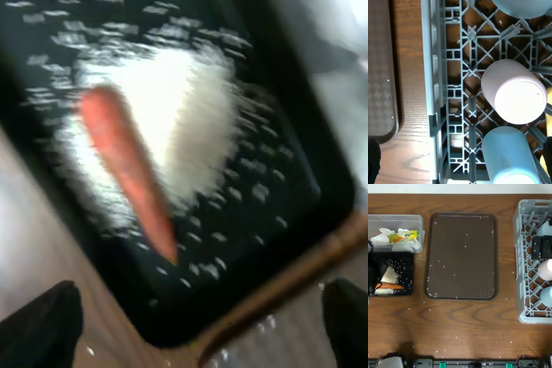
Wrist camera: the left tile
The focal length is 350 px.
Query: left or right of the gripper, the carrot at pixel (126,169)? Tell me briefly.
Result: Measured against the claw, the carrot at pixel (126,169) lies left.
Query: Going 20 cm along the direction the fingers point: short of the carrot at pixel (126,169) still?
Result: no
